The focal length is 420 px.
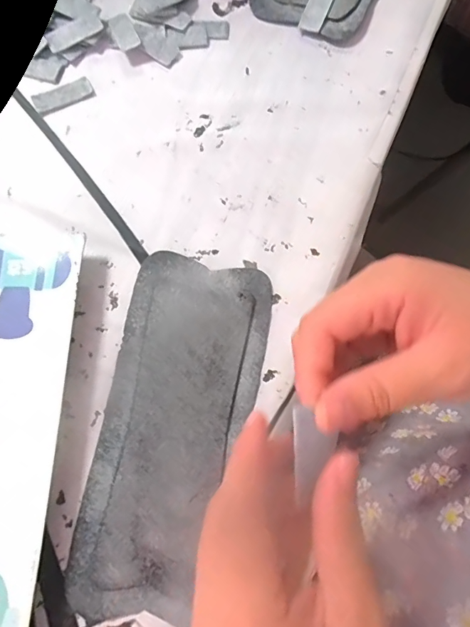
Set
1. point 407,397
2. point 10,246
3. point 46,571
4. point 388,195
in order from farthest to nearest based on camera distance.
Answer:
point 388,195 → point 10,246 → point 46,571 → point 407,397

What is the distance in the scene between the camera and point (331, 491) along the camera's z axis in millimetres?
166

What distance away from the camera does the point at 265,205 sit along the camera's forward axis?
0.32 m

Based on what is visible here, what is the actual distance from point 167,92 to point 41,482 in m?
0.30

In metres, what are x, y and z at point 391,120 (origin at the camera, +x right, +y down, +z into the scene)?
(0.128, -0.158, 0.341)

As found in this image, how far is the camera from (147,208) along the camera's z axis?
1.039 ft

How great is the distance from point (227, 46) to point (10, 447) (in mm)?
351

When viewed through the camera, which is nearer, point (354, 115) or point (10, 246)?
point (10, 246)

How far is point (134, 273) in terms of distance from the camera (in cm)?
30.3

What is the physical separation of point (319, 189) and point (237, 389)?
0.17 metres

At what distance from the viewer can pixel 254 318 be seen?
294mm

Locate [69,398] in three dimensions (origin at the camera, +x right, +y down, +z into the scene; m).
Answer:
(-0.111, 0.057, 0.281)

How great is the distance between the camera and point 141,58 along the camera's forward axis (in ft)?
1.15

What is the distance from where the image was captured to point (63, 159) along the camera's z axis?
32.6 centimetres

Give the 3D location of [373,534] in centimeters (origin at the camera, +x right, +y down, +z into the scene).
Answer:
(9.7, 15.5, 29.3)

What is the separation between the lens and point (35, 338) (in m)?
0.27

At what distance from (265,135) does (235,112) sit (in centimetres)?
3.2

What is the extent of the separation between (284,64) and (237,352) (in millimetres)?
248

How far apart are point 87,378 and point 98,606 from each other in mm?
136

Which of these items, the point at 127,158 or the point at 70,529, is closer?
the point at 70,529

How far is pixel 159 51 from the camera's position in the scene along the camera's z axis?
34.9 centimetres

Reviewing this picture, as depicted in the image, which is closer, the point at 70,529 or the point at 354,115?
the point at 70,529

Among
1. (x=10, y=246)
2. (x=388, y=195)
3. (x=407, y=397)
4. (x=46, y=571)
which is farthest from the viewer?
(x=388, y=195)
